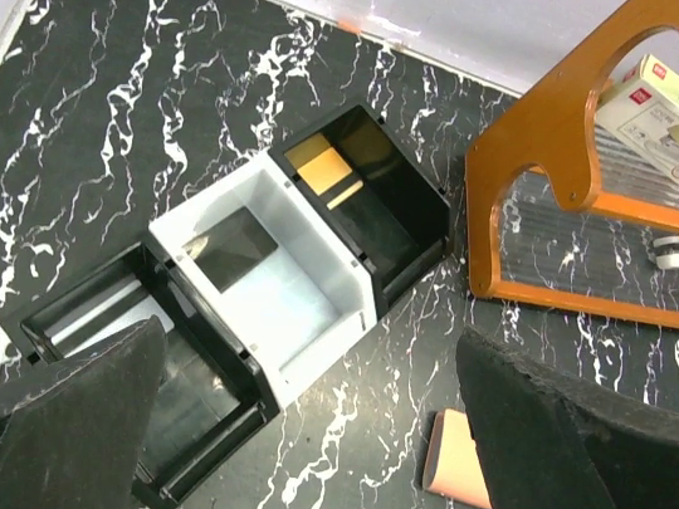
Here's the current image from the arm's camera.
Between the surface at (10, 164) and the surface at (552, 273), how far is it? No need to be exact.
I'd say 578 mm.

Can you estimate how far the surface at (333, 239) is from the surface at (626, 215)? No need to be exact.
That's roughly 250 mm.

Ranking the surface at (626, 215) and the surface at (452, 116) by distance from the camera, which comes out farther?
The surface at (452, 116) is the farther one.

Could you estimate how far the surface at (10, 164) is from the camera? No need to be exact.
About 426 mm.

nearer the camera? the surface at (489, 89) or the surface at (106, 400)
The surface at (106, 400) is closest.

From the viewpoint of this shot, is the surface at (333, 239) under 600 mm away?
yes

